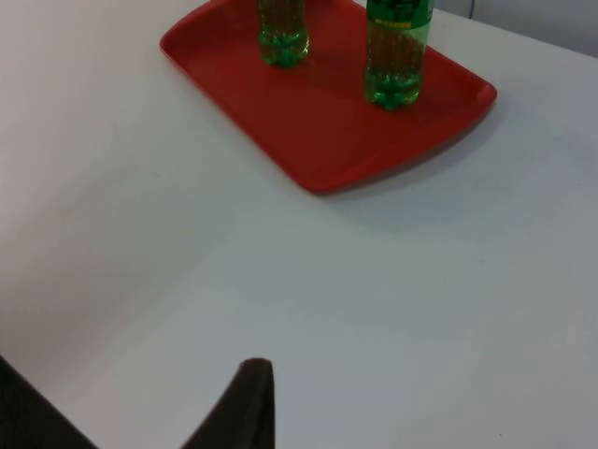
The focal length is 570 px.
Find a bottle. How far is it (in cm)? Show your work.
Position in the image: (397, 22)
Edges: (367, 53), (423, 55)
Apparent size = √((423 − 367)² + (55 − 53)²) = 56 px
Real size ≈ 5.7 cm
Distance from the camera = focal length × real size / apparent size = 570 × 5.7 / 56 = 58.0 cm
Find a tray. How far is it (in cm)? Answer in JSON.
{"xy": [308, 116], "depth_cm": 62.9}
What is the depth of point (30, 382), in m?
0.434
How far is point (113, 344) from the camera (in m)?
0.452
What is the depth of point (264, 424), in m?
0.090
